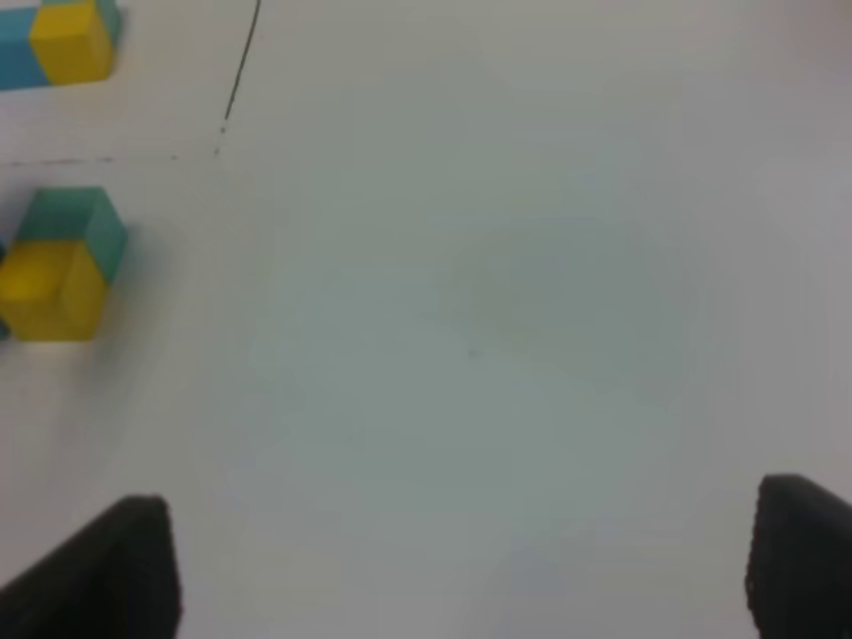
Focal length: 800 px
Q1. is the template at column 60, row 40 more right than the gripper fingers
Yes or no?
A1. no

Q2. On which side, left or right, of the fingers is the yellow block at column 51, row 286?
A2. left

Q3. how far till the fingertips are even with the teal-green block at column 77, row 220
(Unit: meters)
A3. 0.263 meters

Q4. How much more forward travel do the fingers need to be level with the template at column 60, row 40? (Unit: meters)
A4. 0.383 meters

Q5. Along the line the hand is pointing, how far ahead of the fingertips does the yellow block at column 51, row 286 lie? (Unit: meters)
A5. 0.228 meters

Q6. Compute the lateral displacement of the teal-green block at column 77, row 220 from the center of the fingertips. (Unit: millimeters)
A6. 162 millimeters to the left

